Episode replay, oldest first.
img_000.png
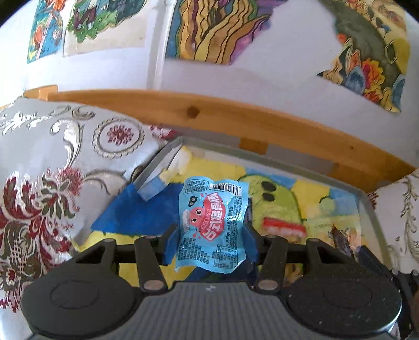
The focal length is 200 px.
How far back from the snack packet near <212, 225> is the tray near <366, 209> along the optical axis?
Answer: Around 108 mm
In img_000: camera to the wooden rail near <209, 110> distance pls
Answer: Around 294 mm
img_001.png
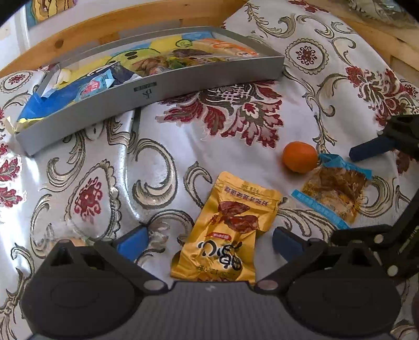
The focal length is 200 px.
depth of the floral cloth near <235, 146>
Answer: Around 186 mm
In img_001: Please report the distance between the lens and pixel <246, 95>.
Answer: Around 205 mm
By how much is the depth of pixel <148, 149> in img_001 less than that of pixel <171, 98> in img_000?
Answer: 128 mm
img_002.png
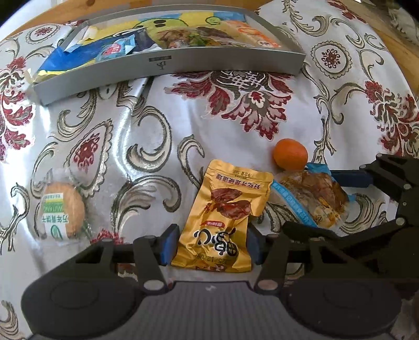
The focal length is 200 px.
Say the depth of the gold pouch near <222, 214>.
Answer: Around 152 mm
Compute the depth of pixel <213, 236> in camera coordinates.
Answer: Around 144 mm
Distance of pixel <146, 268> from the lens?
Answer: Around 69 mm
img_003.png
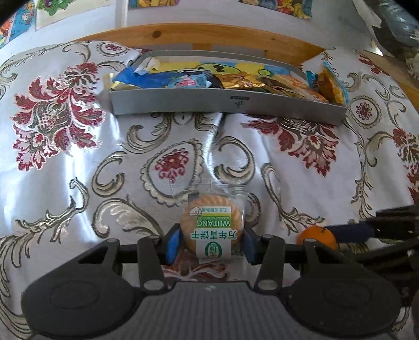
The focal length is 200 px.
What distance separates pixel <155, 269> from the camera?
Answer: Around 70 mm
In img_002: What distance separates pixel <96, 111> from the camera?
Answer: Around 190 mm
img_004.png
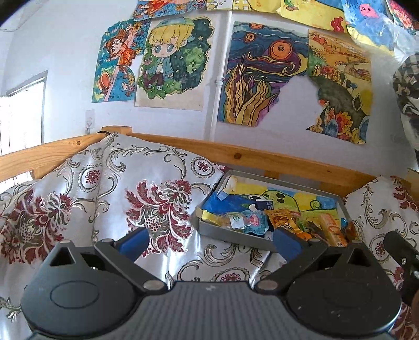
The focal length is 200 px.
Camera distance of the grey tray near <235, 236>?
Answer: Around 358 mm
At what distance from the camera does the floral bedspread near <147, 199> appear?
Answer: Around 380 mm
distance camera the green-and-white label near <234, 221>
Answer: Around 368 mm
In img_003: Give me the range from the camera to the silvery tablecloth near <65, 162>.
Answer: Around 165 mm
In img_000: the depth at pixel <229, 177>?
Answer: Around 303 mm
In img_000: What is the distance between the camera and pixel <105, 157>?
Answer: Around 210 mm
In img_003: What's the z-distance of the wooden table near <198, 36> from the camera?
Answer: Around 360 mm
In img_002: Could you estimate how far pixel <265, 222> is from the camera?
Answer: Around 163 mm
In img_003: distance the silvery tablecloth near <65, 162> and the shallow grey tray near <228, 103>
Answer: Around 206 mm
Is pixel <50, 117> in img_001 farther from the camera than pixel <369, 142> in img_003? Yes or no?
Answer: No
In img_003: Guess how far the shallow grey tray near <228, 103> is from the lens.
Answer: Around 233 mm
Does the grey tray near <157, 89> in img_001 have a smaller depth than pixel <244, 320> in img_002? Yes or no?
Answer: No
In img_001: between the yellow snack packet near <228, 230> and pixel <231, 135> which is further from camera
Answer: Pixel <231, 135>
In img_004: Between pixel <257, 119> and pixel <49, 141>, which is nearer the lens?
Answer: Pixel <257, 119>
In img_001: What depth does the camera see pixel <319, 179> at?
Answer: Around 172 mm
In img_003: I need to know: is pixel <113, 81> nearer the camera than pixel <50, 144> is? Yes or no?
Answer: No
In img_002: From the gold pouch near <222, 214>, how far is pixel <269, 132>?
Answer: Around 106 mm
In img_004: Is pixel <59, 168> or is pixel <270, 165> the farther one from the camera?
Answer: Pixel <270, 165>
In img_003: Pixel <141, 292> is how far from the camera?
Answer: Around 56 mm
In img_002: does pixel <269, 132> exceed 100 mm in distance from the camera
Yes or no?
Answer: Yes
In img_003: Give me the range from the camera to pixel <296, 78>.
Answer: Around 381 mm
